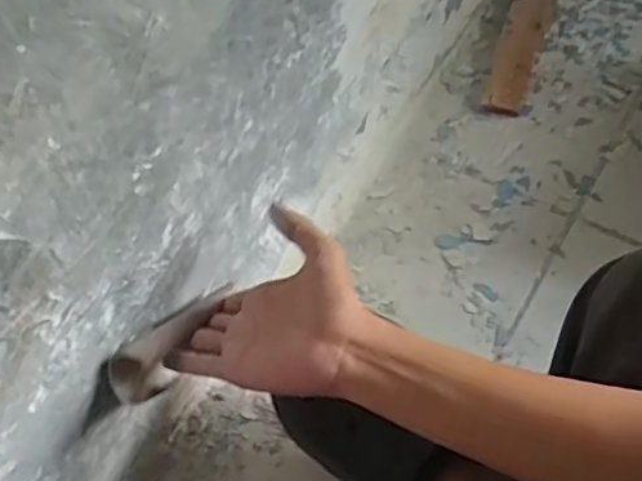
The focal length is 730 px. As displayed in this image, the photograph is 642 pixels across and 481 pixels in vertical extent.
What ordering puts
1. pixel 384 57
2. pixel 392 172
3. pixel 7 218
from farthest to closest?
pixel 392 172 > pixel 384 57 > pixel 7 218

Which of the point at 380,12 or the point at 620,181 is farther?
the point at 620,181

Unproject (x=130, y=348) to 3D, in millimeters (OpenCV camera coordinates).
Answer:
(-112, 66, 435)

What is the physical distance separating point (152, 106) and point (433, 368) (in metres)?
0.193

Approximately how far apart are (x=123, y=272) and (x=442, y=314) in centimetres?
29.2

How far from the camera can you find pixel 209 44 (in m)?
0.404

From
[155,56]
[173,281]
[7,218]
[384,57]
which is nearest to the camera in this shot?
[7,218]

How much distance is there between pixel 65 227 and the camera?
0.357m

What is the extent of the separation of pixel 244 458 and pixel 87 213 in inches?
10.02

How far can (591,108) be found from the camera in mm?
737

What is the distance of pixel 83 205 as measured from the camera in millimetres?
362

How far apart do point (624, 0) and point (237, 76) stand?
1.880ft

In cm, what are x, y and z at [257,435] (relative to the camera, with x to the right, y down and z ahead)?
(-4.9, 15.2, 55.2)

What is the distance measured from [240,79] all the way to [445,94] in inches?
14.16

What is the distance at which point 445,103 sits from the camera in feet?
2.448

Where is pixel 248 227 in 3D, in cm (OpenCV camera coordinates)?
(-5.1, -0.7, 53.2)

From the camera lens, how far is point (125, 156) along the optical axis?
1.240 feet

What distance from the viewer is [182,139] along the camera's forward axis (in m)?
0.415

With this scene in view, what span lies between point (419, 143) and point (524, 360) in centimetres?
24.7

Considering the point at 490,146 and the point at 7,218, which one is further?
the point at 490,146

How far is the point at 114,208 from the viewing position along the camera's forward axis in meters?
0.385

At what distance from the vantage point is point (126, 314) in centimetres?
43.3

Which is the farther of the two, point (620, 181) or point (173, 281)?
point (620, 181)
